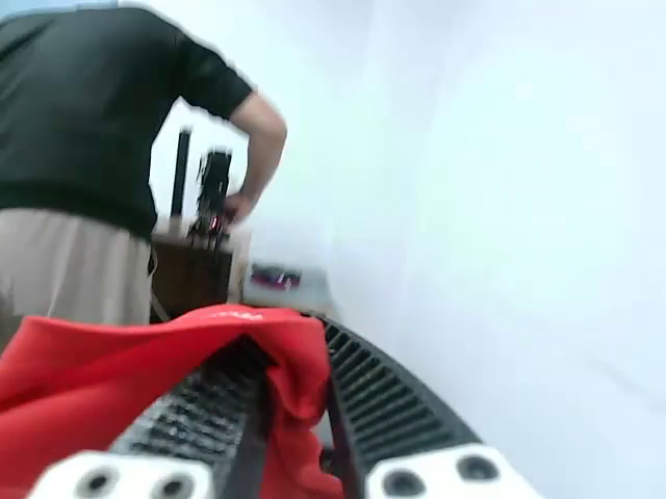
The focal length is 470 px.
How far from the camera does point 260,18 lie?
4.680 feet

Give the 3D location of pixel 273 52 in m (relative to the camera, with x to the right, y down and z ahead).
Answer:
(-0.163, -0.578, 1.441)

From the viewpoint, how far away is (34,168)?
26.00 inches

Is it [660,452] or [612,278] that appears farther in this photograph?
[612,278]

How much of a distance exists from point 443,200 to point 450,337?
0.353 m

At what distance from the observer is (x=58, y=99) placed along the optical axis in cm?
68.0

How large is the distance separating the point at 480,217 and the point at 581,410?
45.7cm

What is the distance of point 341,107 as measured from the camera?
148.3cm

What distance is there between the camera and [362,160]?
57.49 inches

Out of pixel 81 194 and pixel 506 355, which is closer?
pixel 81 194

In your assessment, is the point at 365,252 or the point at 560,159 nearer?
the point at 560,159

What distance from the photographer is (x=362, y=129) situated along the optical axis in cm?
145.6

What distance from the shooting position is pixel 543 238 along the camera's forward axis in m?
0.903

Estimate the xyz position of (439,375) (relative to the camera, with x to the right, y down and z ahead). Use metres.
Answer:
(0.274, 0.324, 1.150)

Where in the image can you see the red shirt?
(126, 375)

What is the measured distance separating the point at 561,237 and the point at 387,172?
643 mm

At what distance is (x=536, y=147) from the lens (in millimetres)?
951

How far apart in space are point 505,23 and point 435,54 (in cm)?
28.4
